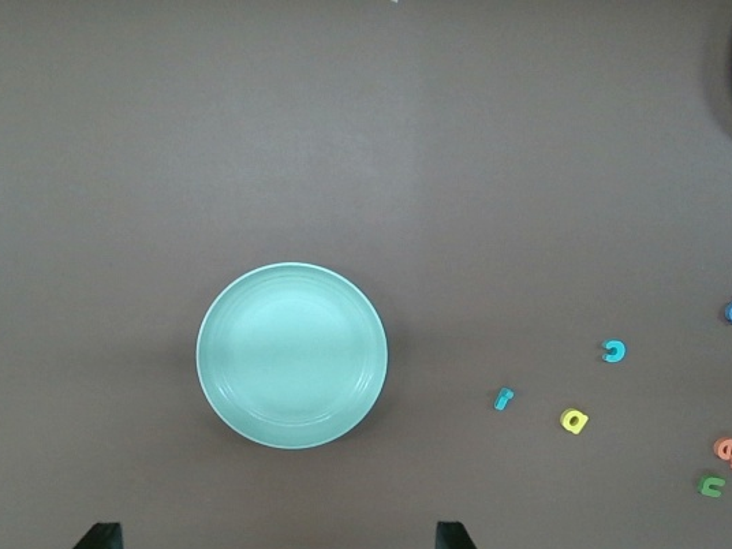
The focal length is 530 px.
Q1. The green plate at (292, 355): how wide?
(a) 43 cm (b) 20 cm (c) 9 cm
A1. b

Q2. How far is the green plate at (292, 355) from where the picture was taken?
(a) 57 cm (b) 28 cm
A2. a

